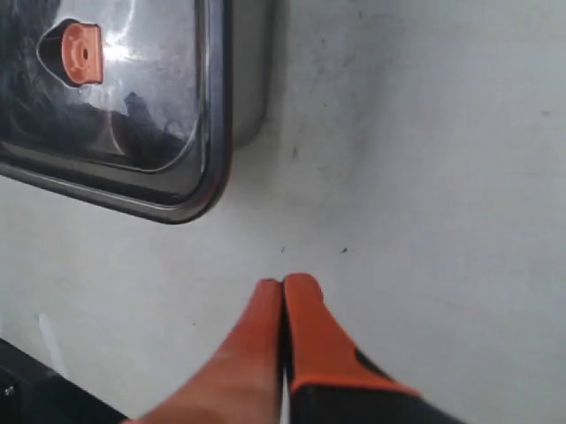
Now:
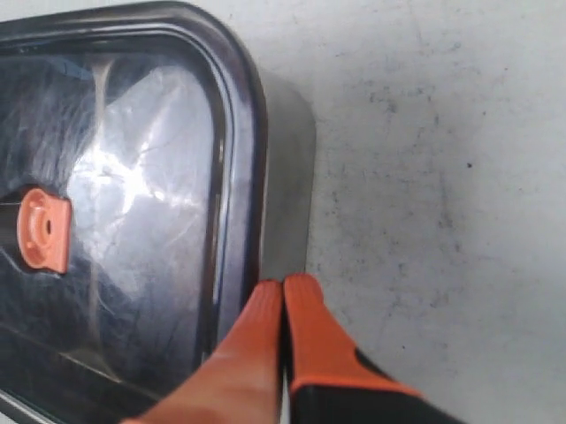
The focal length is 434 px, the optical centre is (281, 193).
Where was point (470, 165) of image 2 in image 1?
out of view
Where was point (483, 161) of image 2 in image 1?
out of view
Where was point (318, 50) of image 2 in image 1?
out of view
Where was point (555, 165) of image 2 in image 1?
out of view
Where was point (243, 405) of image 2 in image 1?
on the gripper
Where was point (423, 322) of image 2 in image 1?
[340, 80]
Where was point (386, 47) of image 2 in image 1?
out of view
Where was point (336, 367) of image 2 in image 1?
on the gripper
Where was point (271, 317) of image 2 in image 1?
on the gripper
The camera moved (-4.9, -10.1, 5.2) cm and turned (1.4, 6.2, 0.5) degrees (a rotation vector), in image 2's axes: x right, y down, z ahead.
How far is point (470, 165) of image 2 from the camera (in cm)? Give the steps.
Match in image 1: out of view, so can't triangulate
Depth ≈ 15.7 cm
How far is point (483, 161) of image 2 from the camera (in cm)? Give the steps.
Match in image 1: out of view, so can't triangulate
Depth ≈ 15.4 cm
